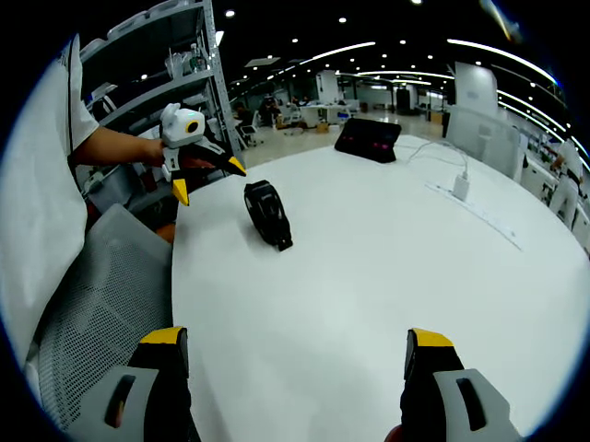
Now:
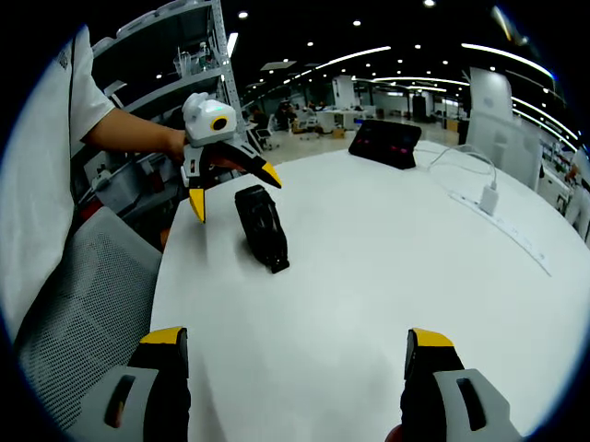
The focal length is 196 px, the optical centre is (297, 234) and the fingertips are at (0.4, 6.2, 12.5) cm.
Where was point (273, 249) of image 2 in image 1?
[278, 232]
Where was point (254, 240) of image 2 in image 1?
[263, 225]
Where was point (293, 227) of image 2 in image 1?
[291, 216]
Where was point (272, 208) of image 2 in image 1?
[277, 198]
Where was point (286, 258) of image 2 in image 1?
[289, 239]
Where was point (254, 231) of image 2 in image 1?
[264, 217]
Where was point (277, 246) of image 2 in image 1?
[282, 229]
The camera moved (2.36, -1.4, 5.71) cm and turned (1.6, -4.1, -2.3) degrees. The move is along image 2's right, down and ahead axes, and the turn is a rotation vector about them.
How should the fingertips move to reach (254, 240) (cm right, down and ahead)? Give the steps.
Same point in image 1: (263, 225)
Lens distortion: small
Corrected for the turn = (263, 225) rotated by (-1.6, 4.1, 2.3) degrees = (278, 229)
Disparity in x = 278 - 254 = 24 px
Pixels from centre = 278 - 297 = -19 px
Depth = (focal length × move right - pixels from centre × move ahead) / disparity = (196 × 2.36 - (-19) × 5.71) / 24 = (462.56 - (-108.49)) / 24 = 571.05 / 24 = 23.8 cm
Right of the camera = (x - centre x) × depth / focal length = (254 - 297) × 23.8 / 196 = -5.2 cm
Down from the camera = (y - centre y) × depth / focal length = (240 - 234) × 23.8 / 196 = 0.7 cm
Offset = (right, down, depth) - fingertips = (-5.2, 0.7, 23.8) - (0.4, 6.2, 12.5) = (-5.6, -5.5, 11.3) cm
Between the fingers? no
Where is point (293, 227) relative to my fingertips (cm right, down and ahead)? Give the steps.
Same point in image 1: (291, 216)
Lens distortion: small
Corrected for the turn = (291, 216) rotated by (-1.6, 4.1, 2.3) degrees = (306, 222)
Disparity in x = 306 - 293 = 13 px
Pixels from centre = 306 - 297 = 9 px
Depth = (focal length × move right - pixels from centre × move ahead) / disparity = (196 × 2.36 - 9 × 5.71) / 13 = (462.56 - 51.39) / 13 = 411.17 / 13 = 31.6 cm
Right of the camera = (x - centre x) × depth / focal length = (293 - 297) × 31.6 / 196 = -0.6 cm
Down from the camera = (y - centre y) × depth / focal length = (227 - 234) × 31.6 / 196 = -1.1 cm
Offset = (right, down, depth) - fingertips = (-0.6, -1.1, 31.6) - (0.4, 6.2, 12.5) = (-1.0, -7.3, 19.1) cm
Between the fingers? no
